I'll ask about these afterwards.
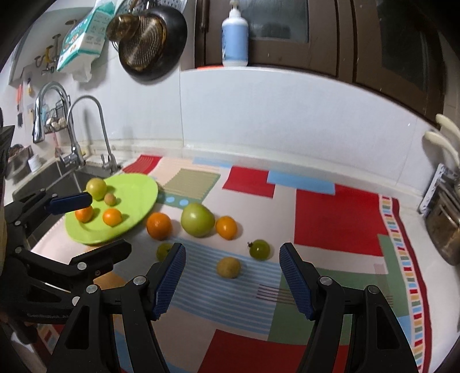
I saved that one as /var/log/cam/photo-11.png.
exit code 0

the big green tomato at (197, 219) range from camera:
9.4 in
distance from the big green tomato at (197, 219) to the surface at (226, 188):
5.7 in
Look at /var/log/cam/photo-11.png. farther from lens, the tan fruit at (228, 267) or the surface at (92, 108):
The surface at (92, 108)
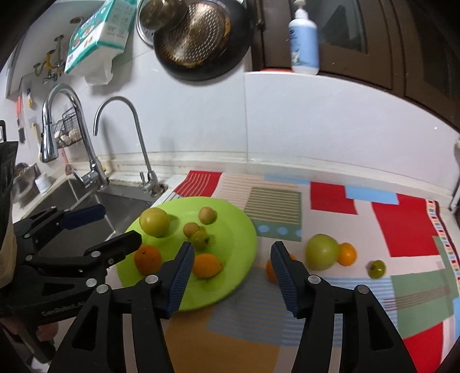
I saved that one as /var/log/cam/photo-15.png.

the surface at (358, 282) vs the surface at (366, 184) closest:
The surface at (358, 282)
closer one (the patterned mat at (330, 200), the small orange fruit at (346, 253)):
The small orange fruit
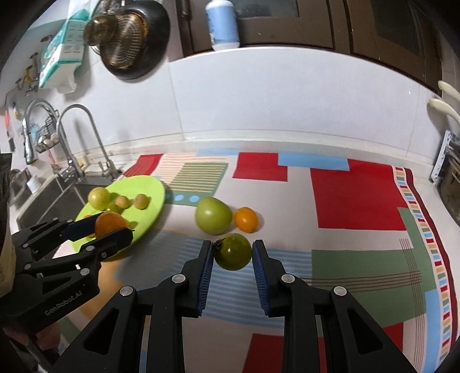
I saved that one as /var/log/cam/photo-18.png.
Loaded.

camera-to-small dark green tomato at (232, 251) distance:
4.4 in
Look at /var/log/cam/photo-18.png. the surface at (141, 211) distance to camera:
11.3 in
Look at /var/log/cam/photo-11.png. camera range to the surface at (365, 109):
10.5 in
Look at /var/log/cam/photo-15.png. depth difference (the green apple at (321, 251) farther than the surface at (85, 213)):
2.0 in
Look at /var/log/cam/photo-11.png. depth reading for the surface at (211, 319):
6.3 in
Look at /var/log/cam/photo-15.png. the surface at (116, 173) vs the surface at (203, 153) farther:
The surface at (116, 173)
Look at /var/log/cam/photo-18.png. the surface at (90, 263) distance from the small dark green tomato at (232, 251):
4.1 in
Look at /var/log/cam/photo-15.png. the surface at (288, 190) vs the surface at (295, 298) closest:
The surface at (295, 298)
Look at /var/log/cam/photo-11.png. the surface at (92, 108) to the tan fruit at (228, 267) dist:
29.4 in
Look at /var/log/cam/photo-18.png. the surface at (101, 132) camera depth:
18.5 in
